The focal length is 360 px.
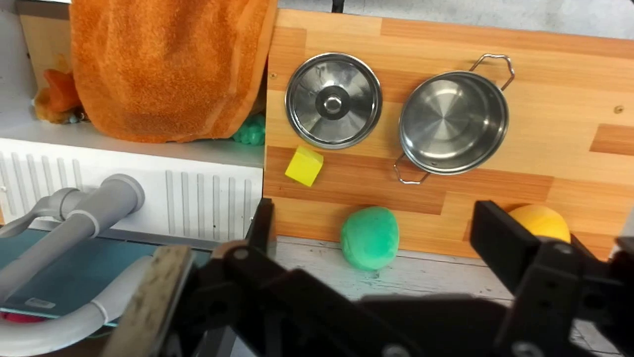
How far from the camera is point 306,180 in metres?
0.379

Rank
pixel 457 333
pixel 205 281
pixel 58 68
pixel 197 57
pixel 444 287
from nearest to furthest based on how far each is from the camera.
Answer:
pixel 457 333 → pixel 205 281 → pixel 197 57 → pixel 444 287 → pixel 58 68

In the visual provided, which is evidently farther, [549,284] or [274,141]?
[274,141]

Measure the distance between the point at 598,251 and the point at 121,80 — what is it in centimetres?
54.1

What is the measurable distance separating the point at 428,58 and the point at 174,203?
0.325 m

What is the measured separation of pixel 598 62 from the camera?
0.348 metres

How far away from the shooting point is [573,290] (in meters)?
0.089

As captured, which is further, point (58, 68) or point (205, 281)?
point (58, 68)

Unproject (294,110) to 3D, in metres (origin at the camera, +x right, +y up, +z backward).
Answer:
(-0.023, 0.071, -0.378)

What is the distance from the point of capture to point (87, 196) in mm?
389

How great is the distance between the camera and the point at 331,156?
398 mm

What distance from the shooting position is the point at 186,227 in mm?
446

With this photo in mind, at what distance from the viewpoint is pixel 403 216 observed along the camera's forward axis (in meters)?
0.421

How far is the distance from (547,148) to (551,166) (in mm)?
21

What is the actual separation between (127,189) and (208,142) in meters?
0.108

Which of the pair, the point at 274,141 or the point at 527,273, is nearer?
the point at 527,273

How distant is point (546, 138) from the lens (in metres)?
0.377

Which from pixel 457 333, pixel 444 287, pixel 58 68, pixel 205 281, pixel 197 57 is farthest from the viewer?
pixel 58 68

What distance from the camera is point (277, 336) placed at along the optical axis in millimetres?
98

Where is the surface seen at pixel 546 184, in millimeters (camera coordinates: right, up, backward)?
(248, -5, -394)

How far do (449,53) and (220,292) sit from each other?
0.329 m

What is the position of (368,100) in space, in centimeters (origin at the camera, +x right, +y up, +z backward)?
(5.2, 8.0, -36.8)

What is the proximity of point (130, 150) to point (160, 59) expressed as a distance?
0.447ft
